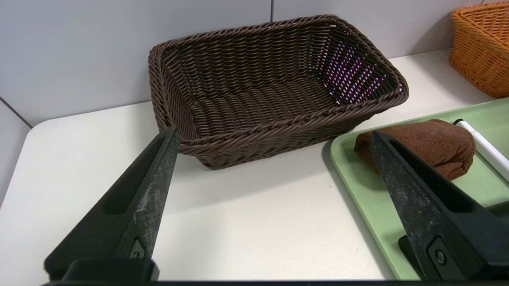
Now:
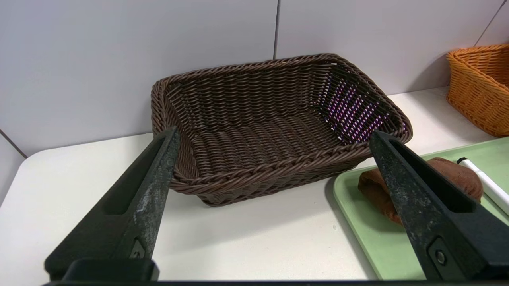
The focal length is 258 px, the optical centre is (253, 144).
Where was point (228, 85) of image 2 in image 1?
[225, 50]
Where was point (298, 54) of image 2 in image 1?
[296, 16]
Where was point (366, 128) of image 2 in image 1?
[363, 91]
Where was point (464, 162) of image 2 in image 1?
[461, 123]
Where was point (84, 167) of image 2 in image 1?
[88, 135]
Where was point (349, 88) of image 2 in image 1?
[348, 51]
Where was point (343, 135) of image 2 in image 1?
[341, 99]
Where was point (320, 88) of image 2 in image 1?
[319, 52]
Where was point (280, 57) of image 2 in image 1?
[278, 19]
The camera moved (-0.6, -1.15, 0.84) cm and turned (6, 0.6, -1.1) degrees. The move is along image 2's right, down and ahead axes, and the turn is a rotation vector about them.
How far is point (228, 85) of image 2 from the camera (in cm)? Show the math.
Same point in image 1: (225, 50)
Lens distortion: small
Without the rotation = (225, 50) rotated by (-6, -0.6, 1.1) degrees = (225, 79)
Shift in y = 79 - 85 = -6 px, too small to triangulate
Depth by eye ≈ 38.2 cm
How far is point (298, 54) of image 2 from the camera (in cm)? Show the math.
Same point in image 1: (296, 16)
Lens distortion: small
Without the rotation = (296, 16) rotated by (-6, -0.6, 1.1) degrees = (293, 49)
Shift in x = 293 - 298 = -5 px, too small to triangulate
Depth by eye ≈ 39.7 cm
